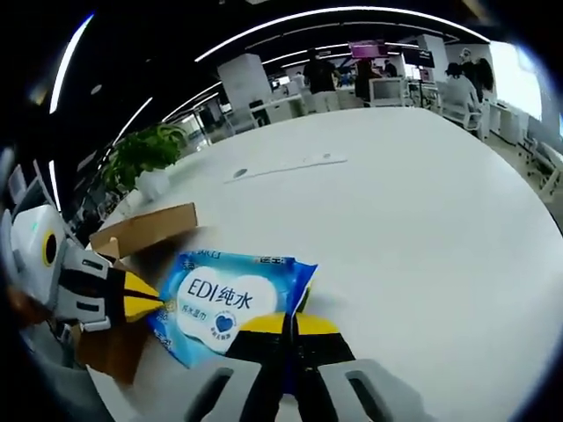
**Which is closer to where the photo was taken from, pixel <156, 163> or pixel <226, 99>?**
pixel <156, 163>

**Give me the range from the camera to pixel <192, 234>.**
30.2 cm

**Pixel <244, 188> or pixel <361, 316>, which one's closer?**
pixel <361, 316>

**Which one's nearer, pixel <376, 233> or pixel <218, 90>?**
pixel <376, 233>

